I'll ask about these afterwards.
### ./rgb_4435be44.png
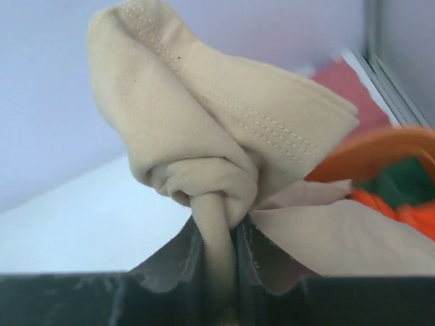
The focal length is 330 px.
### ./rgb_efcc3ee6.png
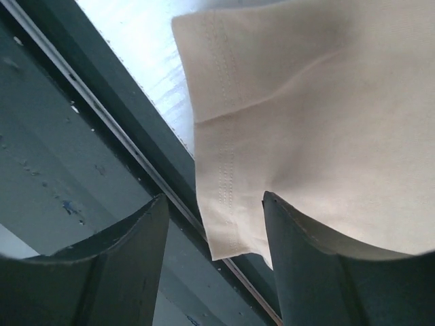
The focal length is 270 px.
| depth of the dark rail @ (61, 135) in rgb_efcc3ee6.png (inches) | 6.1 |
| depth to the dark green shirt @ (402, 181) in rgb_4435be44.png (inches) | 16.6 |
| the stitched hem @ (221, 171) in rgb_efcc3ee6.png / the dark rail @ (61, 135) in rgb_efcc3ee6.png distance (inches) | 3.8 |
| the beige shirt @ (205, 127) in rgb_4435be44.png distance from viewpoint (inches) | 4.2 |
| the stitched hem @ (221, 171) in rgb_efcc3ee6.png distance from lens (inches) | 6.2 |
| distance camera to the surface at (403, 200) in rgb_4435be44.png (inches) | 15.8 |
